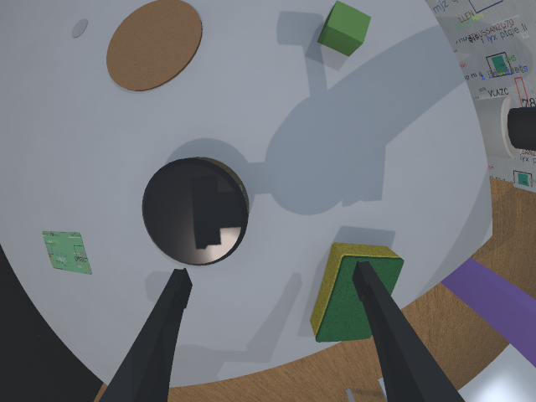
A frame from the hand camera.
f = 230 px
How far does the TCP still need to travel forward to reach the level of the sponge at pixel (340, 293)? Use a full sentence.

Ignoring sideways offset, the sponge at pixel (340, 293) is ahead of the fingertips along the approach axis by 2.1 cm.

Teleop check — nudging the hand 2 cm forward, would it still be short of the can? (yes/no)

yes

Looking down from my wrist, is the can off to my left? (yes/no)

yes

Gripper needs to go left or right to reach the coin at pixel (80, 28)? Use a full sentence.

Relative to my fingers, the coin at pixel (80, 28) is on my left.

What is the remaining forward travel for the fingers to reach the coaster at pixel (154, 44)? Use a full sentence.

Looking down the gripper's axis, the fingertips are behind the coaster at pixel (154, 44) by 11.0 cm.

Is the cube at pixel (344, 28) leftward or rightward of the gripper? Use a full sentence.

The lateral correction needed for the cube at pixel (344, 28) is to the right.

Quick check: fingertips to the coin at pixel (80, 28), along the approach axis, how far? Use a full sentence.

Along the gripper's pointing direction, the coin at pixel (80, 28) lies ahead of the fingertips by 12.5 cm.

